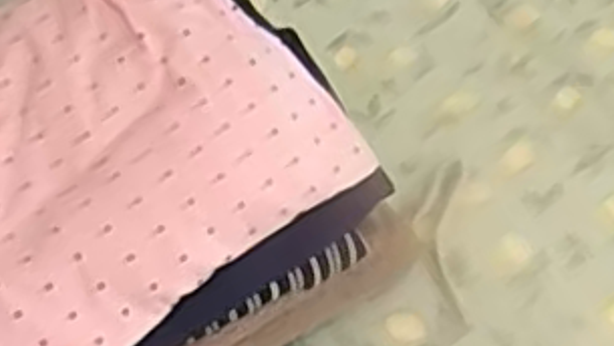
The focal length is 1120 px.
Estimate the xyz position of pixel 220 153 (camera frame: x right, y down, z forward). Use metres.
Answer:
(-0.050, -0.011, 0.654)

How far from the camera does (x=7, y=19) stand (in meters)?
0.70

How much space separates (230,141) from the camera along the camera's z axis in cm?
65.7

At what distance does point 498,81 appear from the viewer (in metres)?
0.89

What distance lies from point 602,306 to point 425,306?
128 millimetres

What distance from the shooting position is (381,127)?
0.86 meters

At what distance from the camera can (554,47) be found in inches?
35.85

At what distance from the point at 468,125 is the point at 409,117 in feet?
0.15

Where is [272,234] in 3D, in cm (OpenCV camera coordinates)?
(-2.0, 3.6, 67.3)

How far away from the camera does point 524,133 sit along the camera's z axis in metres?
0.87

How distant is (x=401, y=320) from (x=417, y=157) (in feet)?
0.43

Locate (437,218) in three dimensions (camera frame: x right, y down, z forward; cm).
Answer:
(9.6, 3.3, 82.2)

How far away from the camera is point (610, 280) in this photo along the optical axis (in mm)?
812

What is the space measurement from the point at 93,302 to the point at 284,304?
0.445ft

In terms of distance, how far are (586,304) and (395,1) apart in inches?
11.67

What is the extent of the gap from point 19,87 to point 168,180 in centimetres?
11.3

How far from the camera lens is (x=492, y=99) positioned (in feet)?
2.89

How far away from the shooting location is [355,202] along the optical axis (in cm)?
69.9
